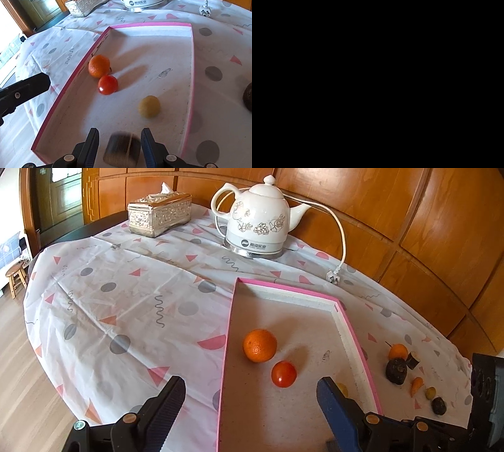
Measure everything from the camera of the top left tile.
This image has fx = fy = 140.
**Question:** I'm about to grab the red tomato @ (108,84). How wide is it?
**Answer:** 1.2 in

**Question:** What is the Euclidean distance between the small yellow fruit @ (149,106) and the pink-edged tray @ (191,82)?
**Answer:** 2.6 in

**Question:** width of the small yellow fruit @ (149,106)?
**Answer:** 1.0 in

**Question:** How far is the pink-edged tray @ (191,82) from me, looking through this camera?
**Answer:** 6.3 in

